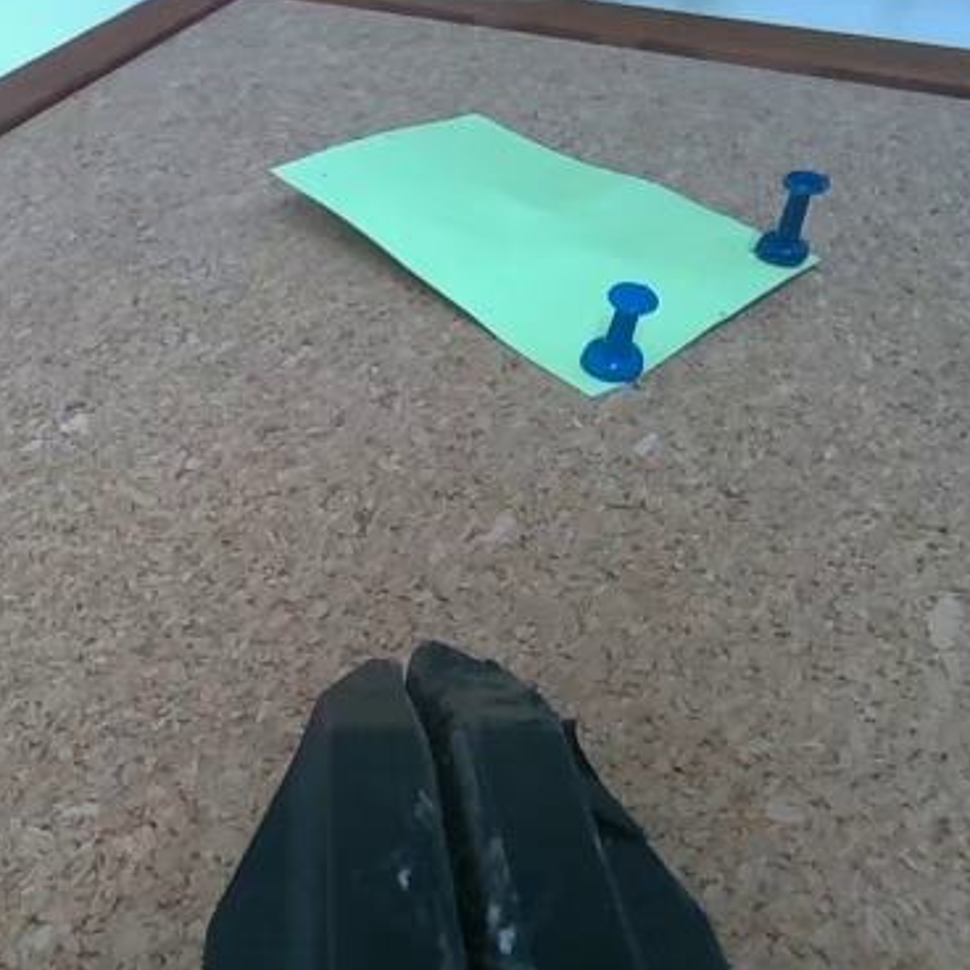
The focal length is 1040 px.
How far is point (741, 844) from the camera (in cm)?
9.6
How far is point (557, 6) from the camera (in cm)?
24.0
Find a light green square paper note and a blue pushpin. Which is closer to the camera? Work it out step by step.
Light green square paper note: at (517, 228), depth ≈ 17.3 cm
Blue pushpin: at (610, 357), depth ≈ 14.5 cm
Comparison: 14.5 < 17.3
Closer to the camera: blue pushpin
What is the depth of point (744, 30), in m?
0.223
